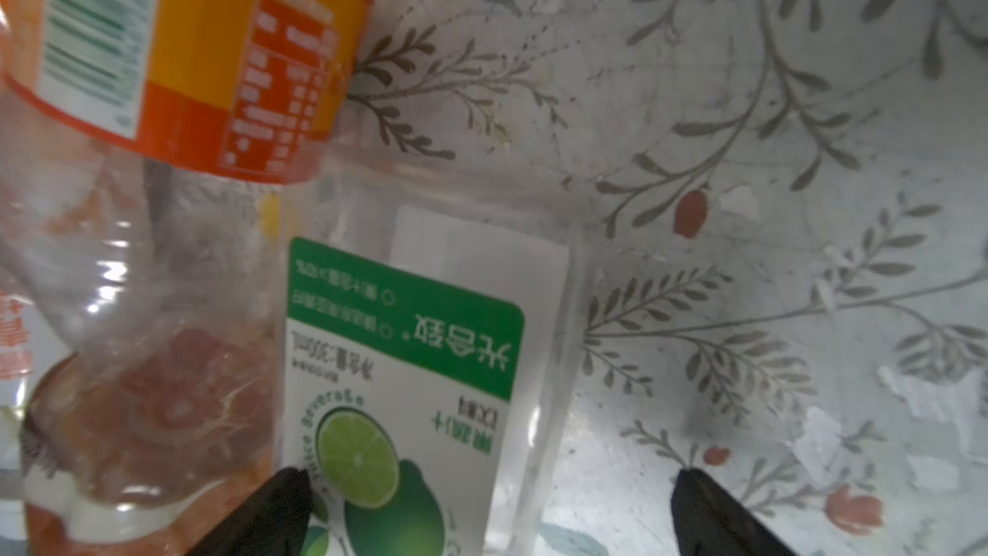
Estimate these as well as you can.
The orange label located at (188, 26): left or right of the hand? left
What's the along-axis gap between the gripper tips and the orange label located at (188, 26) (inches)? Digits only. 0.5
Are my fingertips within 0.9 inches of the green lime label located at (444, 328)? Nope
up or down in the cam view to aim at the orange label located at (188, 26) up
